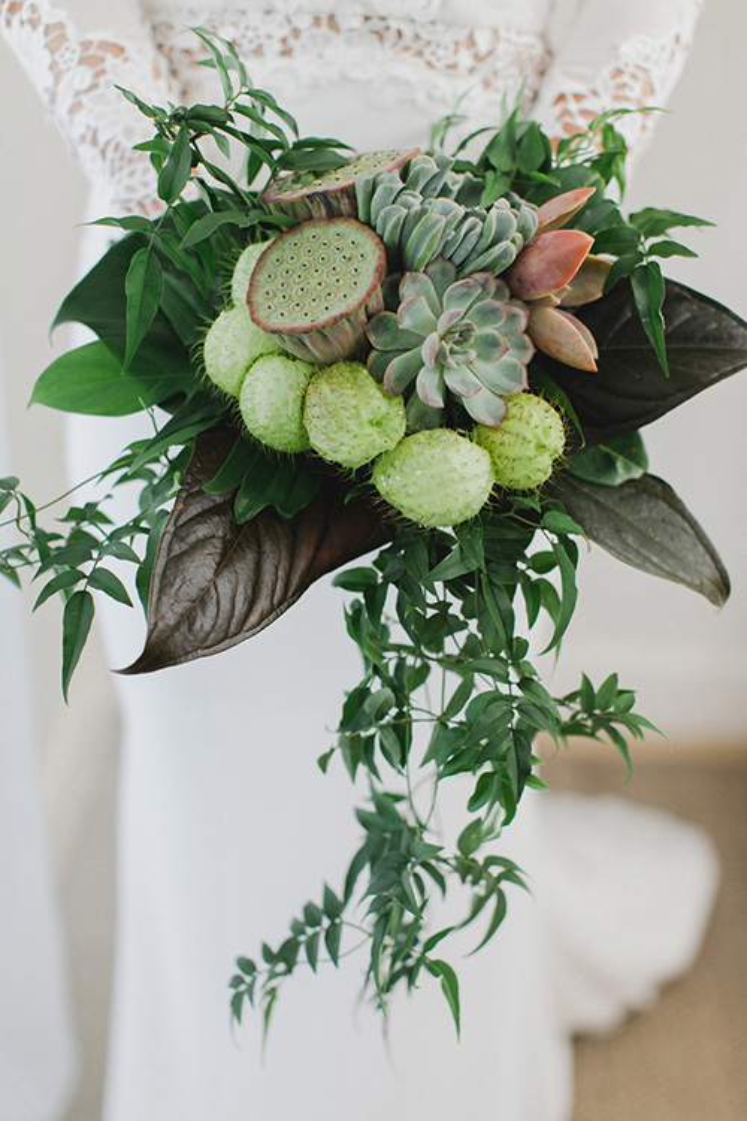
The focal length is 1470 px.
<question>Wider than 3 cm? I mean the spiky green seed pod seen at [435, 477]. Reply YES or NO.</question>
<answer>YES</answer>
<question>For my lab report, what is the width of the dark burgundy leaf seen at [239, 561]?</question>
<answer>~10 cm</answer>
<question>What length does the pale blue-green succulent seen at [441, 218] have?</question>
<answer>~10 cm</answer>
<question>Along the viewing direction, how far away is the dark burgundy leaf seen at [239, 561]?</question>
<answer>~82 cm</answer>
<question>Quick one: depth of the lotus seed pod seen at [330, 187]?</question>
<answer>~81 cm</answer>
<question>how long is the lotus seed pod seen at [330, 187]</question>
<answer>~9 cm</answer>
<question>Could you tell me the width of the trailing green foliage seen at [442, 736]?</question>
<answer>~18 cm</answer>
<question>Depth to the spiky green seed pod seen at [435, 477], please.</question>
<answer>~80 cm</answer>
